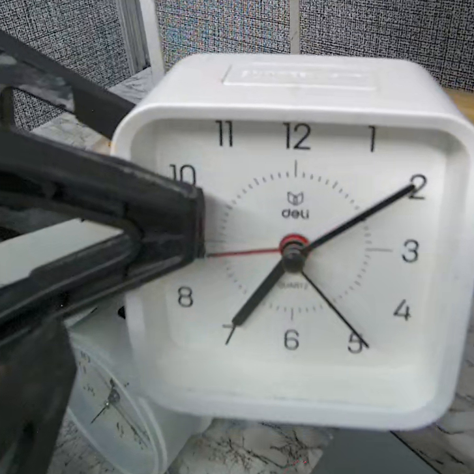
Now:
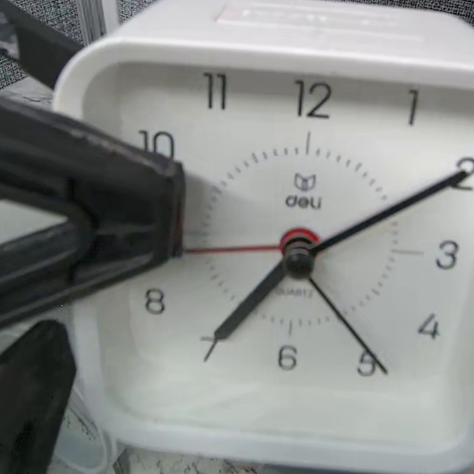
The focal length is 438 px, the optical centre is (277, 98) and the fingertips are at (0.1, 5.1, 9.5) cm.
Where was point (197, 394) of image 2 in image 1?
[221, 370]
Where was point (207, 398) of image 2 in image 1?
[230, 373]
